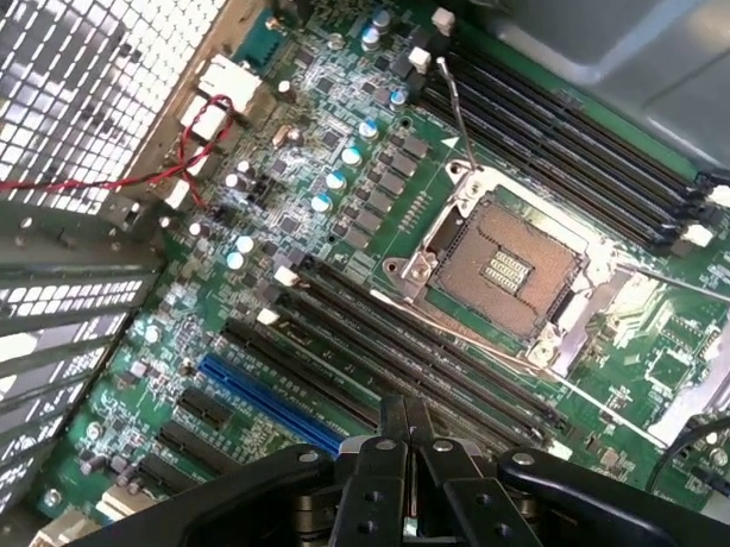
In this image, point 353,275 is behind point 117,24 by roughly 8.0cm.
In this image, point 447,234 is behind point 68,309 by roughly 4.8cm.
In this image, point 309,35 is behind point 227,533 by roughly 14.5cm.
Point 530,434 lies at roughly 22.2cm from the camera.
